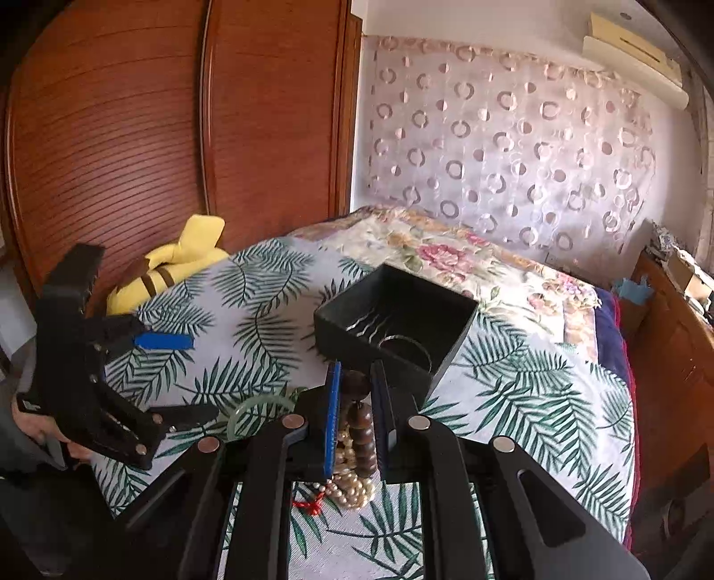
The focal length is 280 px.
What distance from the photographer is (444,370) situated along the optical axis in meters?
0.252

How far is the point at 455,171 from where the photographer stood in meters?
1.799

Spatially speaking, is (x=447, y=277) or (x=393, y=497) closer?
(x=393, y=497)

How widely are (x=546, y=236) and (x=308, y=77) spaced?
181.9 centimetres

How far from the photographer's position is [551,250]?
1.626 m

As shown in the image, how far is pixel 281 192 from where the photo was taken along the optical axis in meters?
1.106

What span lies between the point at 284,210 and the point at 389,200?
1.303m

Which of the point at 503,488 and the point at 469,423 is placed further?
the point at 469,423

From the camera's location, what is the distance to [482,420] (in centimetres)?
22.6

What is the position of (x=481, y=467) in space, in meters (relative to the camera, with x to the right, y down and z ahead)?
(0.037, 0.048, 0.063)

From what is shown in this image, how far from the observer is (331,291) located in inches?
15.25

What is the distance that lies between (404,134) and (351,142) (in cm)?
47.5

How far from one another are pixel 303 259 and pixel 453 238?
1.057m

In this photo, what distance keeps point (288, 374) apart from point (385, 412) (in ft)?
0.657

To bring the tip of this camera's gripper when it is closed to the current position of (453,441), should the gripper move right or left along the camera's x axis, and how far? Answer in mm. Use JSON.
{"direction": "right", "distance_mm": 27}

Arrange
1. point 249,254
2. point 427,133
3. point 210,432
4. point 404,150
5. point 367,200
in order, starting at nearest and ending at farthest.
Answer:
point 210,432 → point 249,254 → point 427,133 → point 404,150 → point 367,200

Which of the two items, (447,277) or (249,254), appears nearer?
(249,254)

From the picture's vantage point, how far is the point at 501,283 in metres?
0.995

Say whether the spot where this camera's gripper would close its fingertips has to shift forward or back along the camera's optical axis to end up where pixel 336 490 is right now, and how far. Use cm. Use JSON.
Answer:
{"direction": "forward", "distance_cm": 4.0}

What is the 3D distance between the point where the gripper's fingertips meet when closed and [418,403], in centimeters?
12.3

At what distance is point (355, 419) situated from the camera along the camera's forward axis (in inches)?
4.54

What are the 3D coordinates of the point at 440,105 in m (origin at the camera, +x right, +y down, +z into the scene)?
(0.628, -1.441, 1.581)

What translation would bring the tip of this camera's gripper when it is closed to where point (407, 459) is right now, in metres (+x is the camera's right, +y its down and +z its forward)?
(0.014, 0.009, -0.061)

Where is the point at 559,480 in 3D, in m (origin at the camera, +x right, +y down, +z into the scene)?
(0.188, 0.165, 0.158)

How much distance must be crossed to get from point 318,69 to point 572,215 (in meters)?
1.816

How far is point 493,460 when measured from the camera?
0.060m

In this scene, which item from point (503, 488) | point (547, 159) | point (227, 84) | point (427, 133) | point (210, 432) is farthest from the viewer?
point (427, 133)
